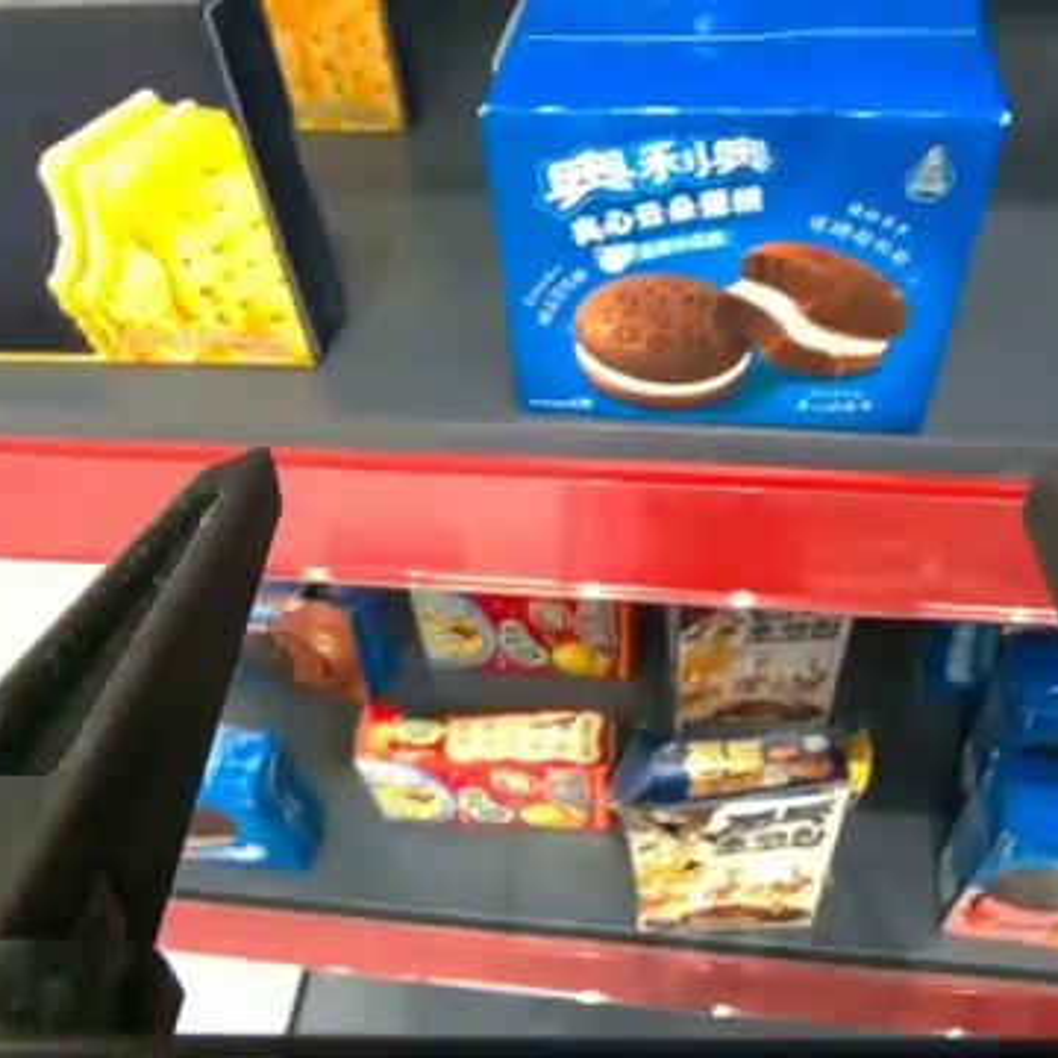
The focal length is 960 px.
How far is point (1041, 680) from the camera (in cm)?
53.4
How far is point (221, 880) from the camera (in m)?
0.61
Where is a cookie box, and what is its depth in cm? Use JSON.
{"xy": [506, 768], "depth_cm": 57.4}
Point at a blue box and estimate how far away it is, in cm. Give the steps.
Position in the image: (742, 145)
Endpoints: (495, 216), (980, 216)
Apparent size = 980 - 495 = 485 px
True size ≈ 10.9 cm
Distance = focal length × true size / apparent size = 960 × 10.9 / 485 = 21.6 cm
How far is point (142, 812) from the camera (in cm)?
8.7
